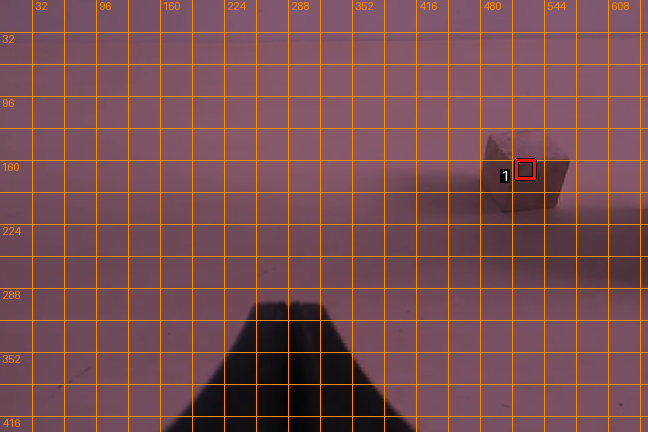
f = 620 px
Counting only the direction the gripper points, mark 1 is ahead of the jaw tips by 286 millimeters.
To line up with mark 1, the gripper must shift right.
